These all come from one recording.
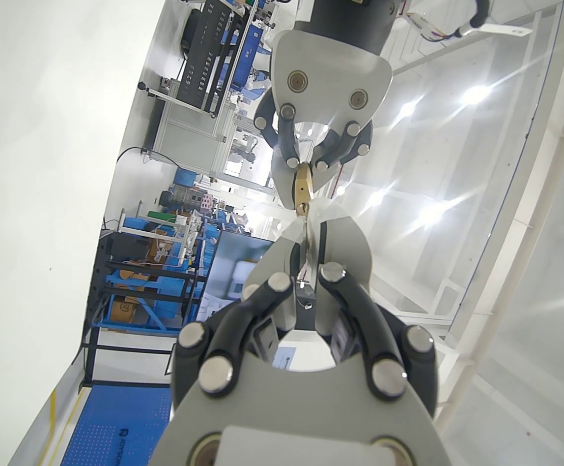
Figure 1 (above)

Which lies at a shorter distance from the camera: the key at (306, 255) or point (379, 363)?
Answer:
Point (379, 363) is closer.
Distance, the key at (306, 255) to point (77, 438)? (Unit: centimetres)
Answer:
Looks like 381 centimetres.
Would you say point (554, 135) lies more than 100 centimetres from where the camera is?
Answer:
yes
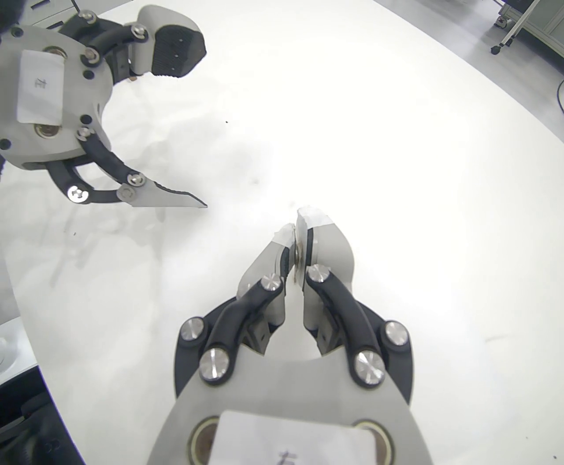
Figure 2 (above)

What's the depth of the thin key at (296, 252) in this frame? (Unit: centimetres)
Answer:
Roughly 11 centimetres from the viewpoint.
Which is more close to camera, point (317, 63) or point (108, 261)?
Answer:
Point (108, 261) is the nearer one.
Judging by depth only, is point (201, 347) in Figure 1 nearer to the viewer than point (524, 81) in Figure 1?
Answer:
yes
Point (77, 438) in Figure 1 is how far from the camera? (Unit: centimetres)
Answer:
It's about 241 centimetres away.
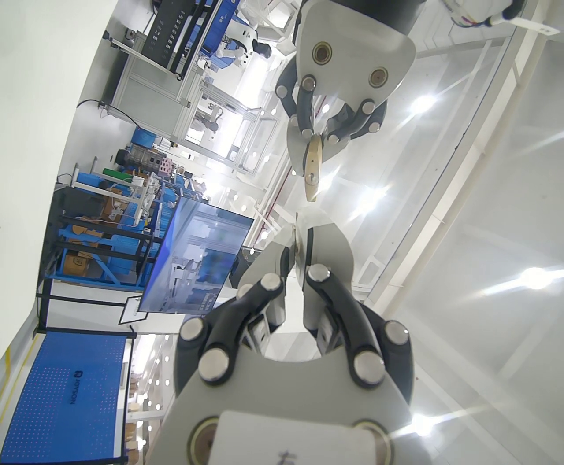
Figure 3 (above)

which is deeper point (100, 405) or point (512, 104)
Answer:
Point (512, 104) is further.
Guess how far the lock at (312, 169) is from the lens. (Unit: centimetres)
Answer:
Its depth is about 16 centimetres.
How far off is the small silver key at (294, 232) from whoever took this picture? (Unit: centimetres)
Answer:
Maybe 12 centimetres.
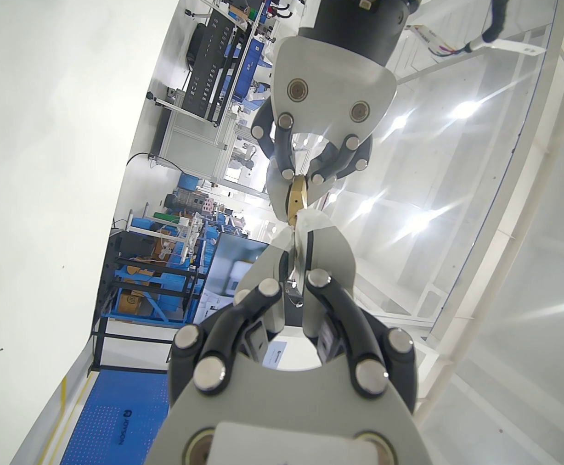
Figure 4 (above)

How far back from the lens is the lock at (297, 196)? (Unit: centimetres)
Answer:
Approximately 14 centimetres.
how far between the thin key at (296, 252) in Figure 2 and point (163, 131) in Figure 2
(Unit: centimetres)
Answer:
Best guess: 21 centimetres.
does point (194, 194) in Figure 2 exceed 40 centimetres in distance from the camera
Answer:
no
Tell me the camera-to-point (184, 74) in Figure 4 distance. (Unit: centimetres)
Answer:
I'd estimate 291 centimetres.
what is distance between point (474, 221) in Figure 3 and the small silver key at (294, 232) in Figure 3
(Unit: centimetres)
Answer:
Estimated: 351 centimetres.
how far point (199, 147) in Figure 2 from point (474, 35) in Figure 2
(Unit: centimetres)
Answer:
Looks like 262 centimetres.
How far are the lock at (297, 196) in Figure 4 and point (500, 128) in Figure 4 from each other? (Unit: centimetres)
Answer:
Close to 389 centimetres.
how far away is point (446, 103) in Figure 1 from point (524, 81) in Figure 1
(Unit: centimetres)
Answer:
~99 centimetres
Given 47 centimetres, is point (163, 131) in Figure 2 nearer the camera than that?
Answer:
yes
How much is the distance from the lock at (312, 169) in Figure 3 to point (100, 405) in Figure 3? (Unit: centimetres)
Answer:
Roughly 355 centimetres in a straight line.
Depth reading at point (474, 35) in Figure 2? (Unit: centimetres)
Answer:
I'd say 161 centimetres.
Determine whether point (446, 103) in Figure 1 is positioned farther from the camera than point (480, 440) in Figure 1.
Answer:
yes
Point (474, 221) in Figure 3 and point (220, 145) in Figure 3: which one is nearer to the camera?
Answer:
That's point (474, 221) in Figure 3.
